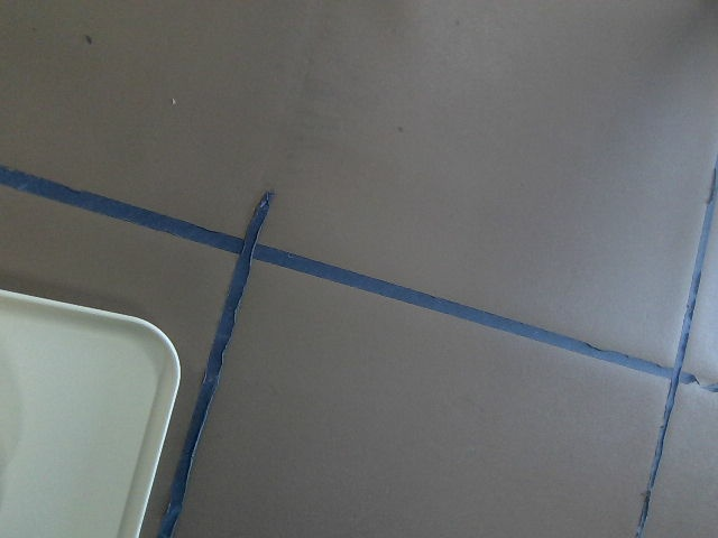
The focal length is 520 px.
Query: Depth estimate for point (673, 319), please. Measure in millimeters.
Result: approximately 471 millimeters
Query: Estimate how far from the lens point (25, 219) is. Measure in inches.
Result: approximately 11.1 inches
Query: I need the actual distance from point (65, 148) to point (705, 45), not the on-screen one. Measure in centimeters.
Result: approximately 53.6 centimeters
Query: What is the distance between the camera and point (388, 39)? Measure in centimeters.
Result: approximately 35.9 centimeters
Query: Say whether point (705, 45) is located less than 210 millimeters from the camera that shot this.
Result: no
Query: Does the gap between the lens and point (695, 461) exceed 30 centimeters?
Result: yes
